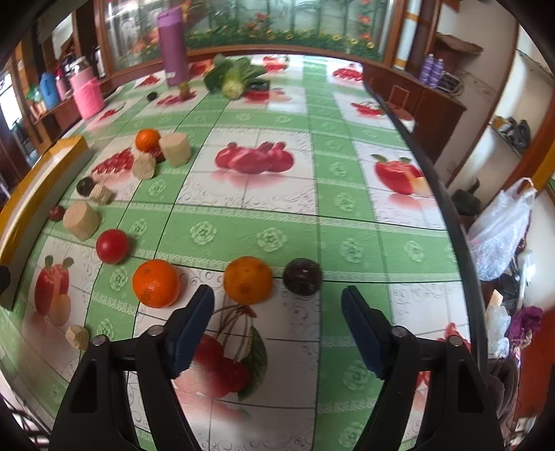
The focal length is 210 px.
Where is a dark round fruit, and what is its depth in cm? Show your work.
Location: (303, 273)
Opposite edges: (283, 272), (321, 281)
Span in the image = √((321 − 283)² + (281 − 272)²) = 39 px
Actual span ≈ 2.6 cm
Distance = focal length × actual span / span in the image = 210 × 2.6 / 39 = 14.0 cm
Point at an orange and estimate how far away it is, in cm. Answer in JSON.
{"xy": [156, 285], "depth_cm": 11.6}
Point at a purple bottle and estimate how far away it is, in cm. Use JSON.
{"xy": [174, 74], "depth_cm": 36.6}
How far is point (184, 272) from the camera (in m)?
0.15
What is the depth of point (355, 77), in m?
0.41
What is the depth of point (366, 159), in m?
0.24
